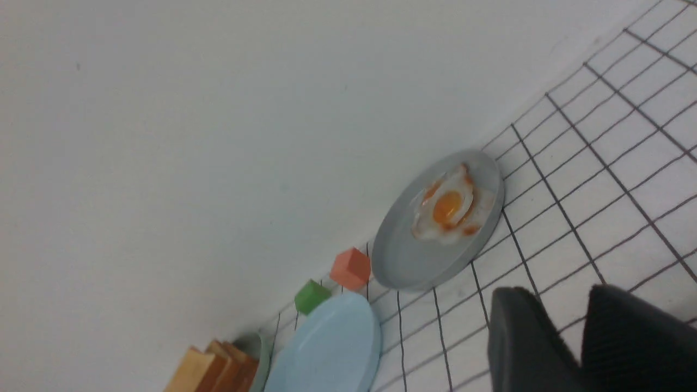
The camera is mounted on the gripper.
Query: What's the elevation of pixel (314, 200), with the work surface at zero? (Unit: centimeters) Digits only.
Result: 9.4
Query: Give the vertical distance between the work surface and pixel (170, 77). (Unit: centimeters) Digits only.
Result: 31.6
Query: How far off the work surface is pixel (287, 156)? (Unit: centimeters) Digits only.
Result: 16.0
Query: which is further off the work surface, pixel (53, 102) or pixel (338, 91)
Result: pixel (53, 102)
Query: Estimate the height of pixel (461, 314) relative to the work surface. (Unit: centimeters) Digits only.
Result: 0.0
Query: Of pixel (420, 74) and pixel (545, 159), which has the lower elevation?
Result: pixel (545, 159)
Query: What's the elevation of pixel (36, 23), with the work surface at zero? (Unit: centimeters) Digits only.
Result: 44.9
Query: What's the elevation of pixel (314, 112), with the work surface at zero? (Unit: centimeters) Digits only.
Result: 17.3
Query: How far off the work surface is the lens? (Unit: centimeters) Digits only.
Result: 28.9
